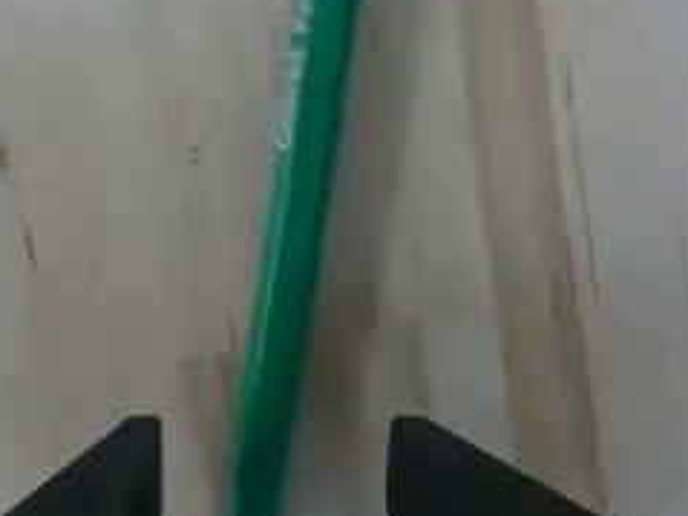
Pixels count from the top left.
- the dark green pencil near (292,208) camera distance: 4.4 in.
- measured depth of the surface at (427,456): 3.7 in.
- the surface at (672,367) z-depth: 4.9 in.
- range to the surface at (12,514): 2.9 in.
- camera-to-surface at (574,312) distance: 4.8 in.
